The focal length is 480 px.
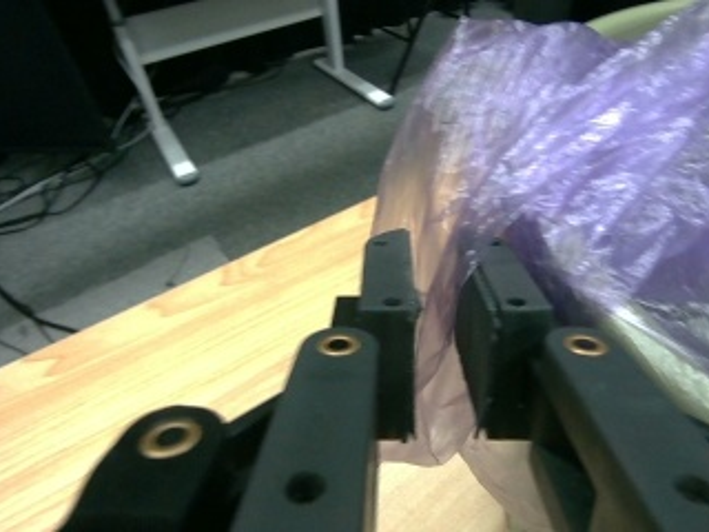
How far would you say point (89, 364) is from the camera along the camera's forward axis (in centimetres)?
31.8

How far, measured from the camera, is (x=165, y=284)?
1.289 metres

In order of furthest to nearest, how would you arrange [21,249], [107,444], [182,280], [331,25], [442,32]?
[442,32], [331,25], [21,249], [182,280], [107,444]

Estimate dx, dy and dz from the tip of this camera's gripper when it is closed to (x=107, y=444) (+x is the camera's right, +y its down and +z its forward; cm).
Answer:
(-15.8, 9.4, 16.8)

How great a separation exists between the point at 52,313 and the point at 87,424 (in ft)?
3.718

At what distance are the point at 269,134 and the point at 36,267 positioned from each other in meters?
0.840

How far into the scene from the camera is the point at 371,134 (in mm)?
1730

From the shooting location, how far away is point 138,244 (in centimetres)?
140.2

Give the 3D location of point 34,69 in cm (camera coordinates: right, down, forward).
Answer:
(-86.1, -53.0, 135.7)

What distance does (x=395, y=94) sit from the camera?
6.234ft

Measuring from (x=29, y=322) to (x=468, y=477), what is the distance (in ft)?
4.282

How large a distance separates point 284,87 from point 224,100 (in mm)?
250

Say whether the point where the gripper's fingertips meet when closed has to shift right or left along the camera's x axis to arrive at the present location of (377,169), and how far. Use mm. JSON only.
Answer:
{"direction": "right", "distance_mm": 59}

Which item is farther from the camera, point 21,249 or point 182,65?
point 182,65

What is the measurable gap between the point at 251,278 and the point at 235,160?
139.5cm

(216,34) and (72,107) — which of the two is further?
(216,34)

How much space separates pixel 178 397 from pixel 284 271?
0.372 ft

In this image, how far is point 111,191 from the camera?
159.2 centimetres

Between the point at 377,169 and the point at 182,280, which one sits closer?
the point at 182,280

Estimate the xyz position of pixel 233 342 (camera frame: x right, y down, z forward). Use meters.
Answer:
(-0.078, 0.050, 0.320)

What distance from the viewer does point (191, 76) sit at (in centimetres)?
195.3

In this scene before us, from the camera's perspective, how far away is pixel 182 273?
131.0 centimetres

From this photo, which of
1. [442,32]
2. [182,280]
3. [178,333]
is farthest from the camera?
[442,32]

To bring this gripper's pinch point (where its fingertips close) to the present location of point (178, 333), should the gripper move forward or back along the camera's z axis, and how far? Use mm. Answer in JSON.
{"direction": "forward", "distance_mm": 218}

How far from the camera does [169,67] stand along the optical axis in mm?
1880

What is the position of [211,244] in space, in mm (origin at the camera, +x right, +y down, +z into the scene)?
(-397, -59, 1379)

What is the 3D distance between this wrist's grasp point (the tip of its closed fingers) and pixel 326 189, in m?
1.432
